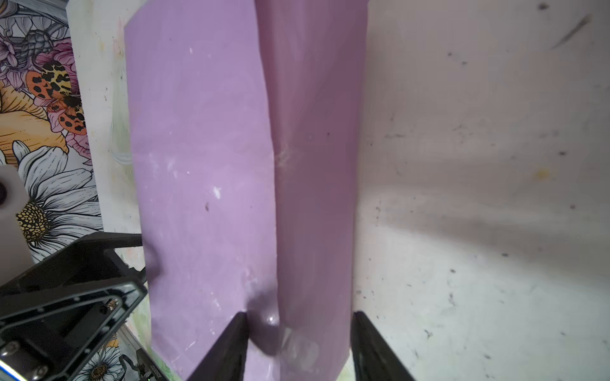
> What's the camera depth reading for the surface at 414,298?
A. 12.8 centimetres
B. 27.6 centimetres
A
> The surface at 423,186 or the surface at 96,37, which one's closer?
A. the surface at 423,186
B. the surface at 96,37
A
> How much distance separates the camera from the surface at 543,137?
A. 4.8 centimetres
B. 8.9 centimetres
B
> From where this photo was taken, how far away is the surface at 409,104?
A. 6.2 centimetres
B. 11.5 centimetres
B
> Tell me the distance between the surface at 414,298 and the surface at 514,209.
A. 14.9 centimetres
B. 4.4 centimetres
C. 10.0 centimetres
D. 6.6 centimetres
D
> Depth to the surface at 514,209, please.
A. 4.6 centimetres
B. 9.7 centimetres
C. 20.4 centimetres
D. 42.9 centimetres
B
